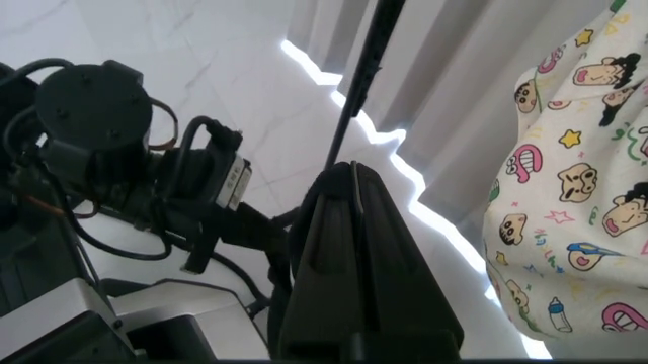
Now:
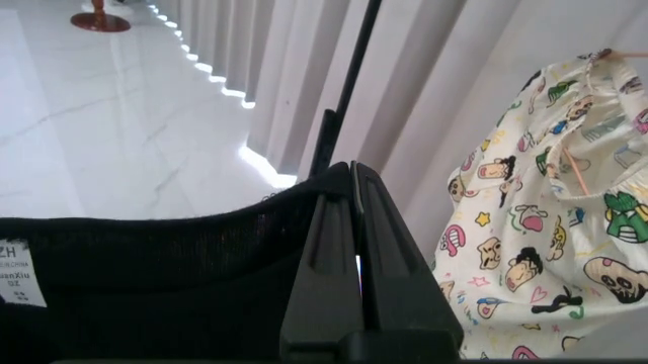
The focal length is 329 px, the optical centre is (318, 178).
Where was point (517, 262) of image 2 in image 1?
[627, 200]
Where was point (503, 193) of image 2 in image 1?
[609, 106]
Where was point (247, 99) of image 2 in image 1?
out of view
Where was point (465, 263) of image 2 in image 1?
[539, 192]
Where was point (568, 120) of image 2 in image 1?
out of view
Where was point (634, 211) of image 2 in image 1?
out of view
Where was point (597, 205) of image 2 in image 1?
out of view
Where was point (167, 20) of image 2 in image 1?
out of view
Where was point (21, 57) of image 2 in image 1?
out of view
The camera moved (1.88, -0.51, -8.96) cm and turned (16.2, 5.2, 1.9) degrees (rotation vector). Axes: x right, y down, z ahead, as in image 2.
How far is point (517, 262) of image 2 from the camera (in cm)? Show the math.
Match in image 1: (627, 200)
Lens distortion: too large to triangulate
Depth: about 41.5 cm
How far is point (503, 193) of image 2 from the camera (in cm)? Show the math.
Match in image 1: (609, 106)
Lens distortion: too large to triangulate
Depth: about 50.0 cm
